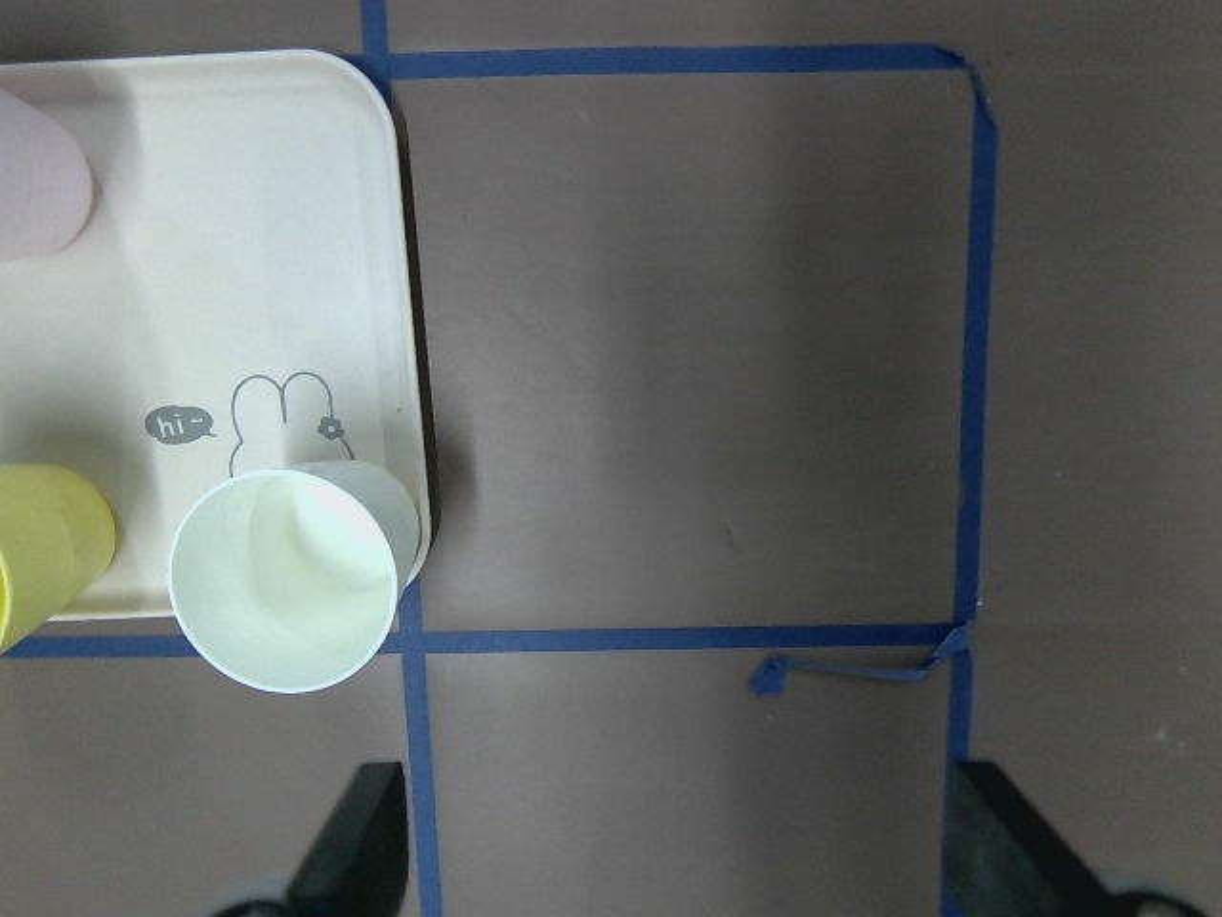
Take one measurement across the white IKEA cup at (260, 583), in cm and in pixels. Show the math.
Real size ≈ 8.0 cm
Edge pixels: (170, 595), (411, 565)
Size in the image = √((411 − 170)² + (595 − 565)²) = 243 px
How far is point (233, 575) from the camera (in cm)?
33.0
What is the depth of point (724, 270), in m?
0.356
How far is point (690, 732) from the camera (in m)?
0.391
